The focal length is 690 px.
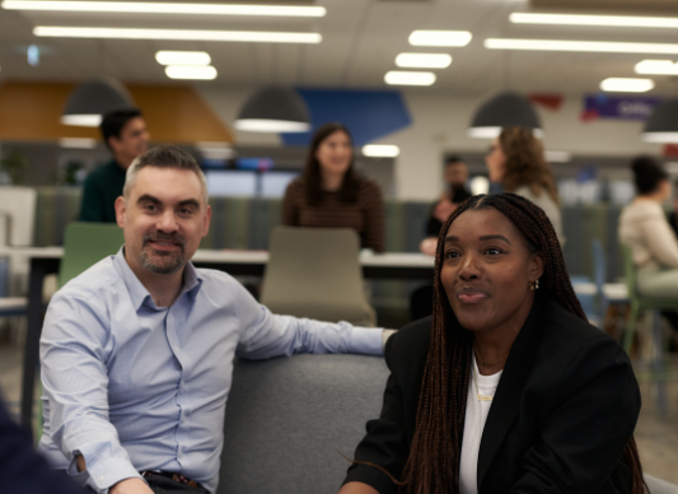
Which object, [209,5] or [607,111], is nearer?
[209,5]

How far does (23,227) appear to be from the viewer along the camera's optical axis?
20.9 feet

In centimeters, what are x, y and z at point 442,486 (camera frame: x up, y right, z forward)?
(-45, 19, 129)

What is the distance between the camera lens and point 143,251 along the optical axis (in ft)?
5.11

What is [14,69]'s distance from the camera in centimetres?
908

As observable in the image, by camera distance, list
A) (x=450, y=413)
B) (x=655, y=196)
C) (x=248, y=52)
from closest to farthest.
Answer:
(x=450, y=413) < (x=655, y=196) < (x=248, y=52)

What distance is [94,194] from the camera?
332 centimetres

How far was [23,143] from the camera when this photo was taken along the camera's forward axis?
10.3m

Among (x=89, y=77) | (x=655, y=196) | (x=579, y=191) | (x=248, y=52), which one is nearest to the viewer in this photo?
(x=655, y=196)

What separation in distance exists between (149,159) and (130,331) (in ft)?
1.38

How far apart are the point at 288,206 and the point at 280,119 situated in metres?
2.01

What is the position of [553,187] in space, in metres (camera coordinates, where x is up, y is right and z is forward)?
(0.30, 1.11, 3.58)

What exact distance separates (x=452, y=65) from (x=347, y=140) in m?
5.36

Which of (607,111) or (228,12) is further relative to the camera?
(607,111)

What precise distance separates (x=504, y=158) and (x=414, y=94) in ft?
22.6

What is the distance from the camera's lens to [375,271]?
11.9ft

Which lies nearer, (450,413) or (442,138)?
(450,413)

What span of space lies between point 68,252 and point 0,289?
3930 millimetres

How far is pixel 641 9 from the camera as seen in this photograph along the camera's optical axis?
6.11 meters

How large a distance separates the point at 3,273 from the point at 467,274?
5724 millimetres

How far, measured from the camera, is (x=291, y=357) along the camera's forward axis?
1799 mm

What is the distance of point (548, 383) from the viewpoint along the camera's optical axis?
47.6 inches

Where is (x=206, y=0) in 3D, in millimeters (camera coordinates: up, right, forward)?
(2111, -1136, 5879)
